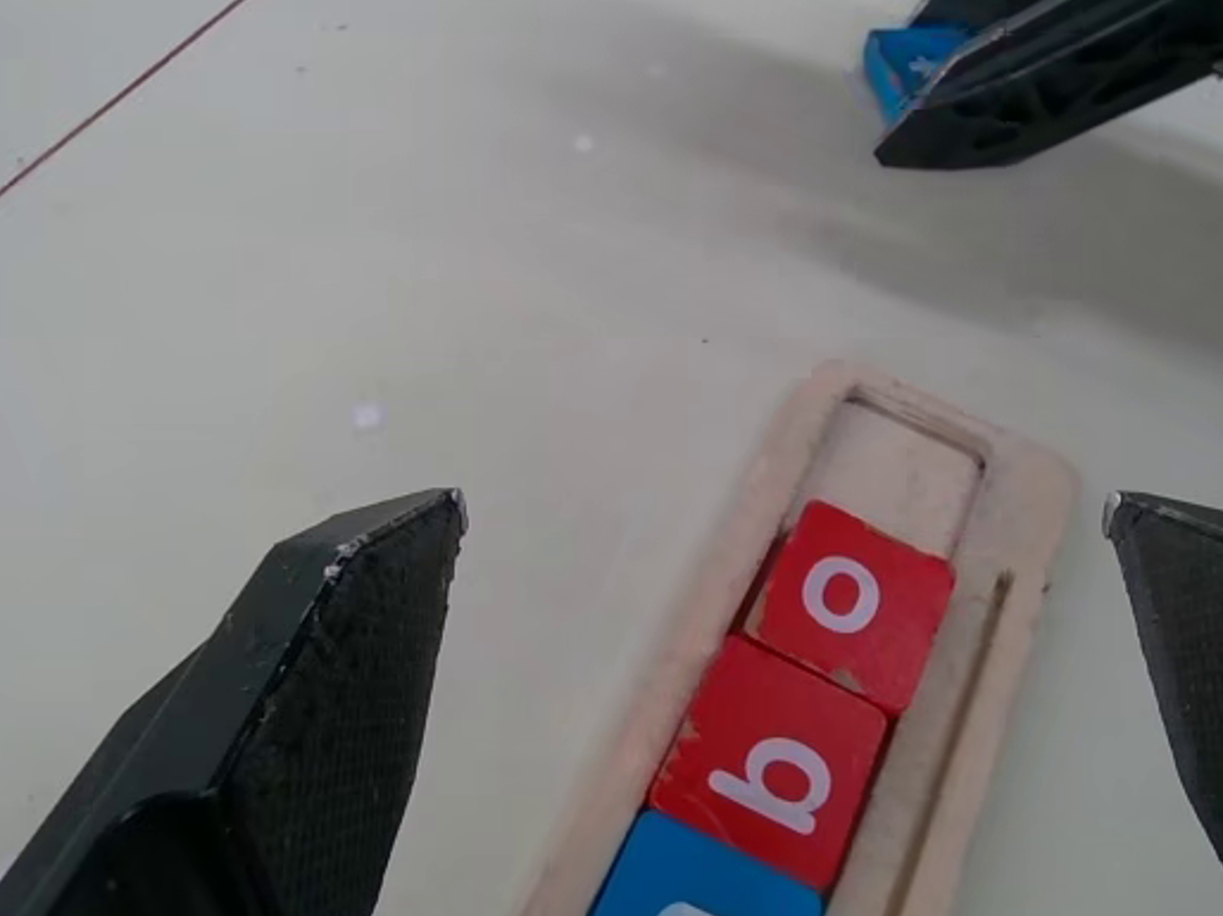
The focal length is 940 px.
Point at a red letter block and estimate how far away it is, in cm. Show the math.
Location: (767, 767)
Edges: (685, 717), (859, 804)
Span in the image = √((859 - 685)² + (804 - 717)²) = 195 px
True span ≈ 3.0 cm
Depth = focal length · true span / span in the image = 940 · 3.0 / 195 = 14.5 cm
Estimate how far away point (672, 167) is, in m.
0.214
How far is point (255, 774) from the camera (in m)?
0.061
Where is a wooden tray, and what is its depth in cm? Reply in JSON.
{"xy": [952, 486], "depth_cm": 18.5}
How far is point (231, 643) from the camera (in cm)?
6.8
